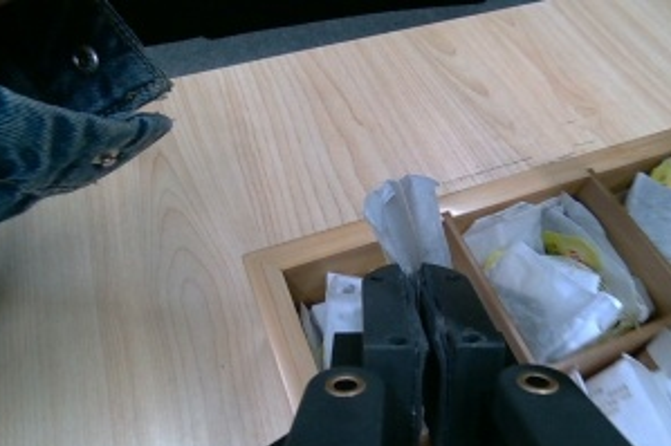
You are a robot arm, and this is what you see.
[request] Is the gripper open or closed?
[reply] Closed on a packet
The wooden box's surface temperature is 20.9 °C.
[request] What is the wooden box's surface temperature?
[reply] The wooden box's surface temperature is 20.9 °C.
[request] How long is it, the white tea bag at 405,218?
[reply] 2.1 cm
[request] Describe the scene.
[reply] A black gripper holds a pale packet above a divided wooden box on a light wood-grain surface. The box's compartments contain more white packets, some with yellow parts. Blue denim fabric is visible at the upper left.
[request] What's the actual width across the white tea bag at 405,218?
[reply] 1.4 cm
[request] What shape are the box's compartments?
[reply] Roughly rectangular
